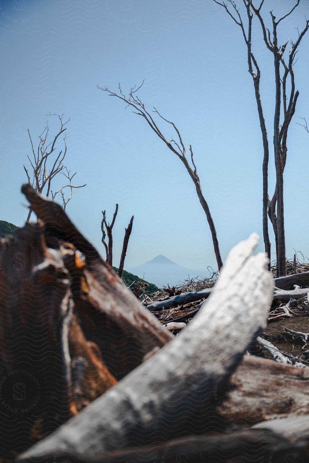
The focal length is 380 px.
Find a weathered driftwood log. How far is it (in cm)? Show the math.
Location: (99, 294)
Endpoints: (27, 185), (141, 361)
Apparent span = √((141 − 27)² + (361 − 185)²) = 210 px
Physical span ≈ 70.0 cm
Depth = focal length × physical span / apparent span = 380 × 70.0 / 210 = 126.7 cm
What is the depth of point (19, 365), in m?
1.200
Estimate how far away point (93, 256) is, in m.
1.285
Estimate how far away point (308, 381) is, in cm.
120.0
